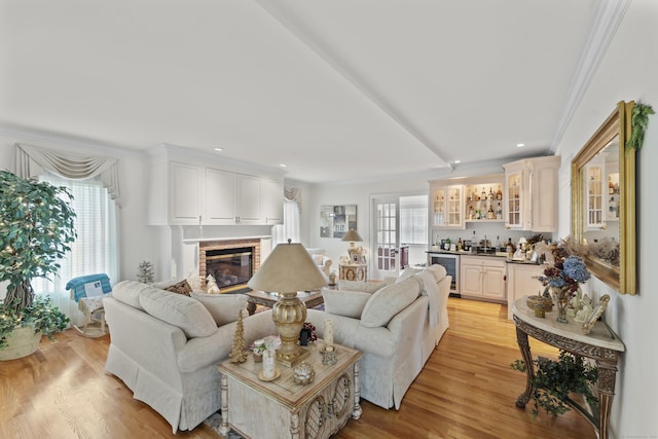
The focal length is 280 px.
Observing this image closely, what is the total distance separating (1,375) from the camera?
273cm

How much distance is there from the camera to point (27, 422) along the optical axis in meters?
2.10

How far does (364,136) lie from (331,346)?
2634mm

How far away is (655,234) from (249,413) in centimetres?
234

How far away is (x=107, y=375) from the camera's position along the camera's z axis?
2707mm

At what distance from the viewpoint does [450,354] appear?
10.3 feet

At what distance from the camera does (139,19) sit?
5.20 ft

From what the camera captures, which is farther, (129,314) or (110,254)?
(110,254)

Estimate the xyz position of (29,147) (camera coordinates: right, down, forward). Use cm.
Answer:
(-371, -89, 350)

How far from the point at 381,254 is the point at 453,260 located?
188 cm

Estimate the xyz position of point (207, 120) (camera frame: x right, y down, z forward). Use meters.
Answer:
(-1.37, -1.11, 3.19)

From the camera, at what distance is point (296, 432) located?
1565 mm

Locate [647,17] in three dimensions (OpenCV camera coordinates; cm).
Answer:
(143, -90, 126)

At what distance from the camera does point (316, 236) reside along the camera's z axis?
7.90 meters

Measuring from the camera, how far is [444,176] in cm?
592

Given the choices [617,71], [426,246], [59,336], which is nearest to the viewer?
[617,71]

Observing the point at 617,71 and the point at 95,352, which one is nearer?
the point at 617,71

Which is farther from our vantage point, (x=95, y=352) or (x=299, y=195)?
(x=299, y=195)

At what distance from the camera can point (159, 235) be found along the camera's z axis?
469 centimetres

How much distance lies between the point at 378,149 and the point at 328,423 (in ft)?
11.7

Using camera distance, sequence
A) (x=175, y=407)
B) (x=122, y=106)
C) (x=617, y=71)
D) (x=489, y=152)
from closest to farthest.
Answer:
(x=617, y=71)
(x=175, y=407)
(x=122, y=106)
(x=489, y=152)

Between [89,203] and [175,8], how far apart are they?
3806 mm

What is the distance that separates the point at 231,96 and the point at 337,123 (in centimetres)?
120
